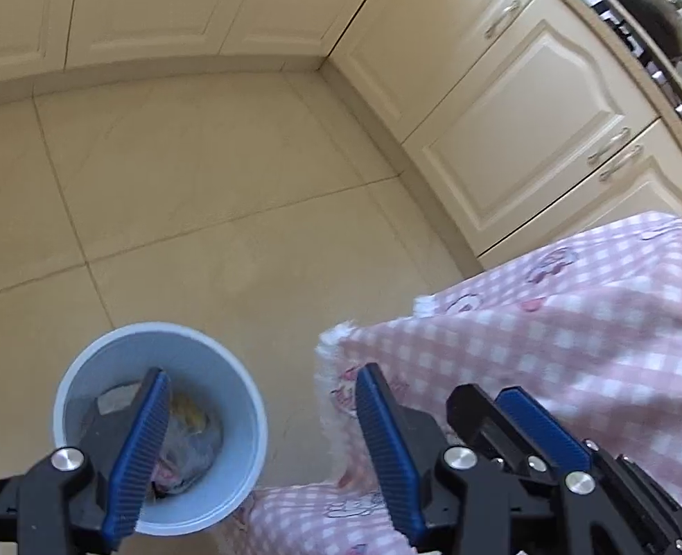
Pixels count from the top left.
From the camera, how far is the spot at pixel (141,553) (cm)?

52.4 cm

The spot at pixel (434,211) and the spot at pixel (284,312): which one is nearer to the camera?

the spot at pixel (284,312)

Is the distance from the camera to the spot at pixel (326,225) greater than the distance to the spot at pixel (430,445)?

yep

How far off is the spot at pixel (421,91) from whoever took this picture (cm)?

114.0 cm

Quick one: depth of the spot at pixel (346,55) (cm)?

125.7 cm

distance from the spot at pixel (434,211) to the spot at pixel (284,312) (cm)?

61.4 cm

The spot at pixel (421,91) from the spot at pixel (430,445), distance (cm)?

121.5 cm

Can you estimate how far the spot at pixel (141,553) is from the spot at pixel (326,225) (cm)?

82.2 cm

